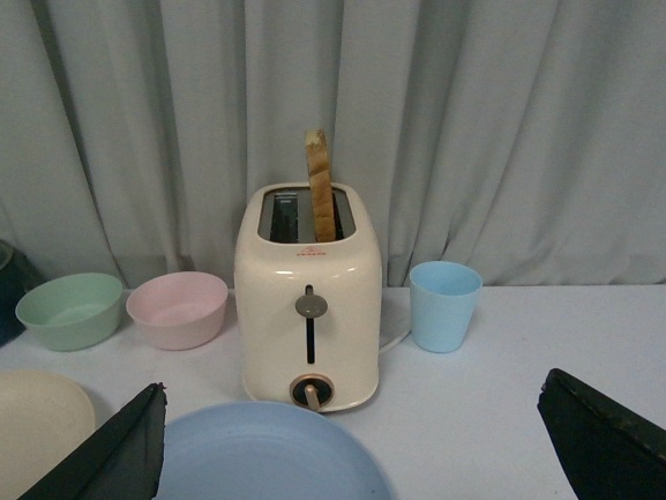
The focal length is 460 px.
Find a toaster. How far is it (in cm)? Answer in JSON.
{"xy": [308, 295], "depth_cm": 35.1}
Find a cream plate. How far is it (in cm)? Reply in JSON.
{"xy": [2, 427], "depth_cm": 42.1}
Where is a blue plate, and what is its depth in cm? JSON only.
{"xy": [262, 476], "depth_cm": 37.1}
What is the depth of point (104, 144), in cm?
51.2
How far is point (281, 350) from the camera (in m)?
0.390
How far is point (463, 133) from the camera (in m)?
0.493
